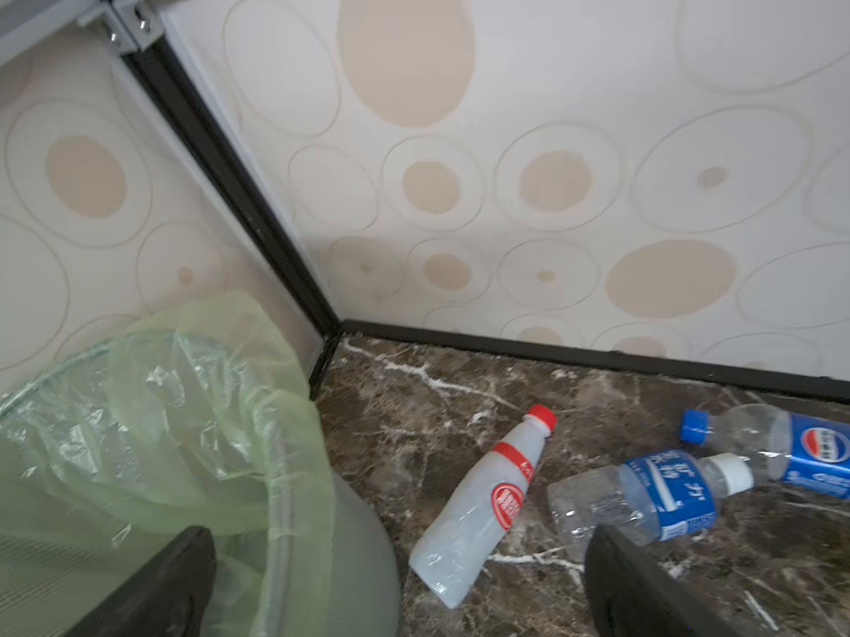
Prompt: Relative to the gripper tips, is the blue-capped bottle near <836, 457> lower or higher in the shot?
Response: higher

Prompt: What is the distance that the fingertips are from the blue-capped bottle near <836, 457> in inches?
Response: 16.1 inches

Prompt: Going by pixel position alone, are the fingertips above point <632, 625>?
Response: yes

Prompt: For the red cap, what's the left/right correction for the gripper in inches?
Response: right 6.1 inches

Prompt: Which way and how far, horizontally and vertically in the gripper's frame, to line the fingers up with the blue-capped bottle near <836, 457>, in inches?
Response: right 13.9 inches, down 5.0 inches

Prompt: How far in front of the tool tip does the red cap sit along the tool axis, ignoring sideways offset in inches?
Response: 10.4 inches

